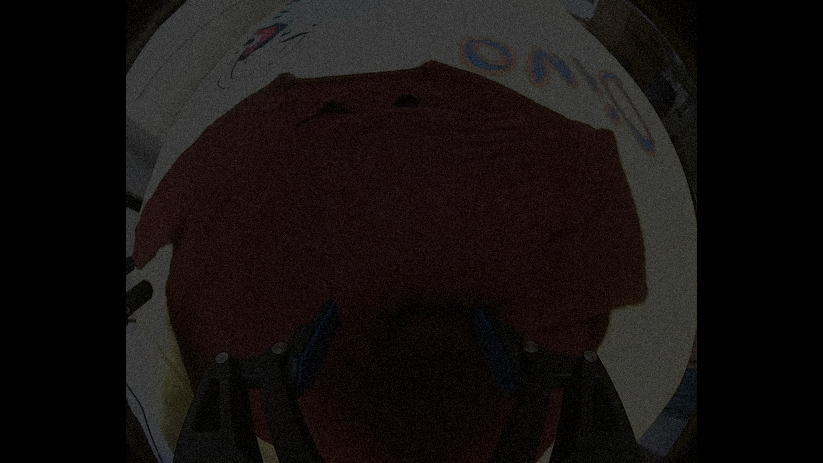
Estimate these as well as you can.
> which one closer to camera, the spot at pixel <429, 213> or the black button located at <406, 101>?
the spot at pixel <429, 213>
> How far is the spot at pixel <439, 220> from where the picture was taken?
11.6 cm
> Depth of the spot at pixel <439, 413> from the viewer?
11.6 cm
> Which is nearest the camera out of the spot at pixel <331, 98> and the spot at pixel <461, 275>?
the spot at pixel <461, 275>
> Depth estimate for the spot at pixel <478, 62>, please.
17.0 cm
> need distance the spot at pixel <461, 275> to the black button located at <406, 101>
14.0 cm
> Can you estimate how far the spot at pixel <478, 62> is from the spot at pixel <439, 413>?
32.4 cm
